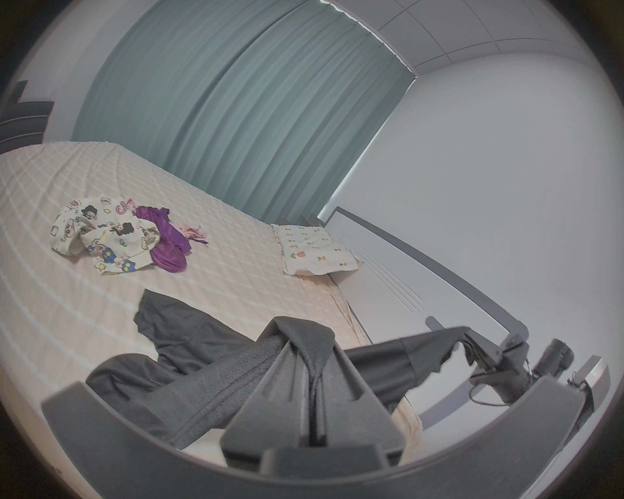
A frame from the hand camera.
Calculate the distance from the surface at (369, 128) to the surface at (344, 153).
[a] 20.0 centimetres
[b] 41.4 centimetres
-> b
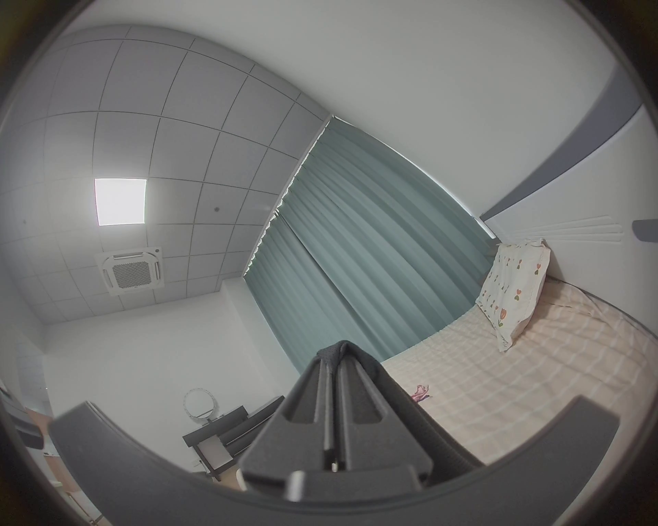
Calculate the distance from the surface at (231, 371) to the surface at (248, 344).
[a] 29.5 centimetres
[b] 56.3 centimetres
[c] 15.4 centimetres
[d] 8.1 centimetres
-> b
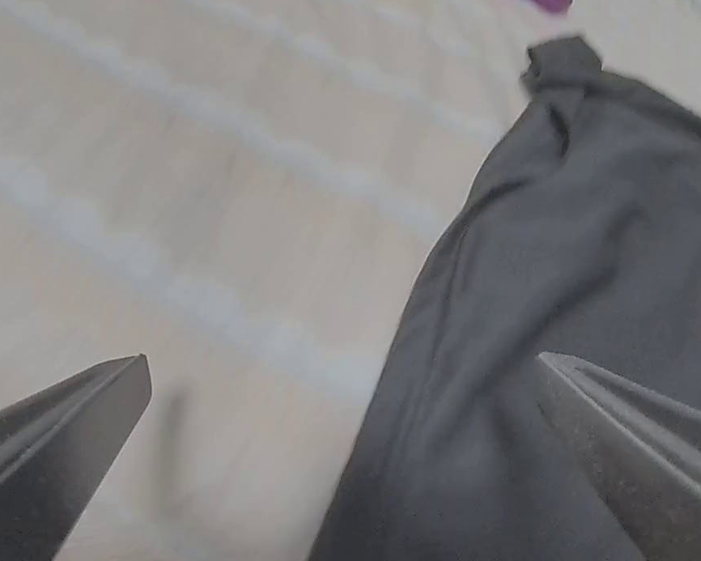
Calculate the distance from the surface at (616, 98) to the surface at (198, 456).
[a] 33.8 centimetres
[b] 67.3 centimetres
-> a
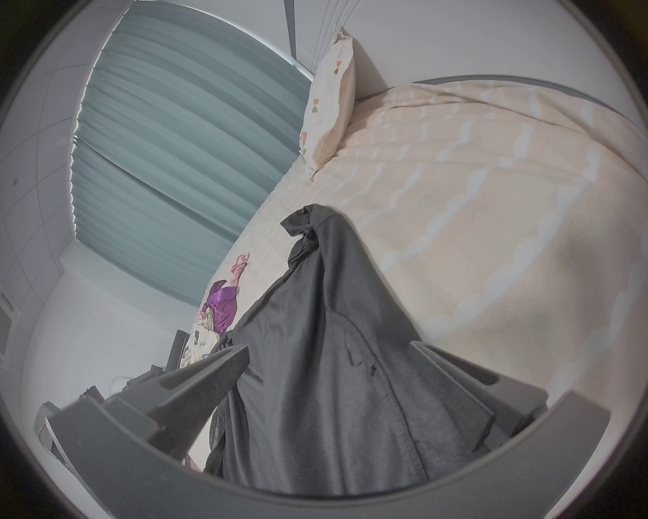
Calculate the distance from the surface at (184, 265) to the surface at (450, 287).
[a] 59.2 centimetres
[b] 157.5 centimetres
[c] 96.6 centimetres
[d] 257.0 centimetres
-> d
